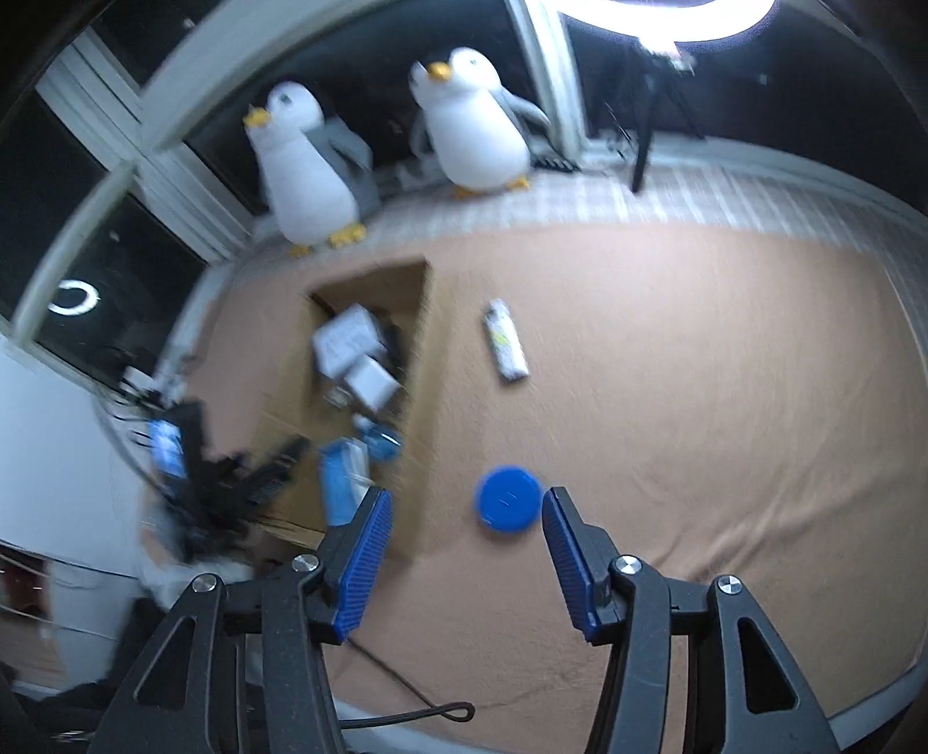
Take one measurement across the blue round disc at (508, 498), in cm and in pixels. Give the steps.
Actual size ≈ 5.0 cm
Opposite edges: (508, 466), (508, 532)
Apparent size = 532 - 466 = 66 px
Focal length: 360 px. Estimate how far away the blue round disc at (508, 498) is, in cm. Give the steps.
Distance = focal length × actual size / apparent size = 360 × 5.0 / 66 = 27.3 cm
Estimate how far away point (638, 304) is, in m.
0.297
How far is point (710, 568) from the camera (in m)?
0.197
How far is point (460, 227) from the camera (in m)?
0.415
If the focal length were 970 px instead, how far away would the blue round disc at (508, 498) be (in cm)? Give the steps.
Distance = focal length × actual size / apparent size = 970 × 5.0 / 66 = 73.5 cm
